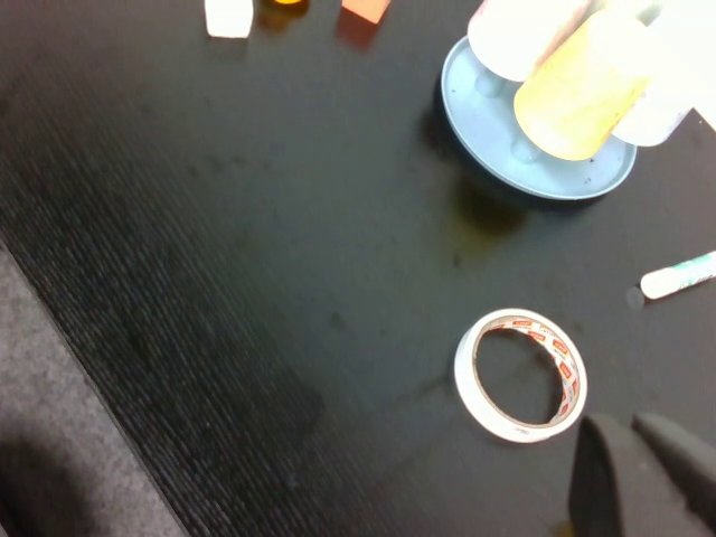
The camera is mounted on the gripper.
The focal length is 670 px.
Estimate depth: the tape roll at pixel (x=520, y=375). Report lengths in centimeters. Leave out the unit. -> 48.0
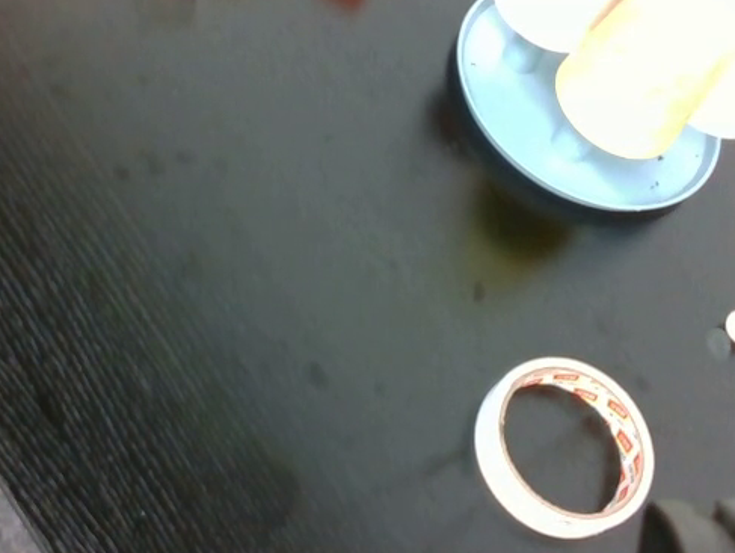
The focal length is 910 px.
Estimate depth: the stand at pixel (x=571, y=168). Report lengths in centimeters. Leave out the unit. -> 56.8
